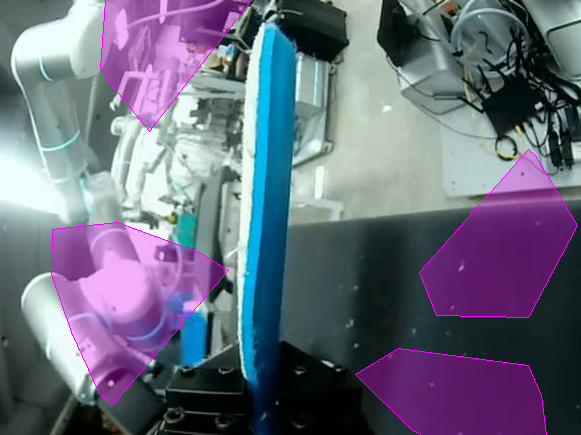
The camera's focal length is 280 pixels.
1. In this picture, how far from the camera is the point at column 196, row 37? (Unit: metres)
1.8 m
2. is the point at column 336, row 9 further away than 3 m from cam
nope
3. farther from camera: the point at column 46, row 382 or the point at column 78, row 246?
the point at column 78, row 246
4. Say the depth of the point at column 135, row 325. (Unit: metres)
0.3 m
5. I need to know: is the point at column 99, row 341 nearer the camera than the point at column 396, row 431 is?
nope
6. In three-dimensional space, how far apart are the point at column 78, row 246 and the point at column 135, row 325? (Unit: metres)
5.3 m
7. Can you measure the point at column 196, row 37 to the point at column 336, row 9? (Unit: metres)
1.1 m
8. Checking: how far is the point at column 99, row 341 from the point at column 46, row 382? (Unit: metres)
4.7 m
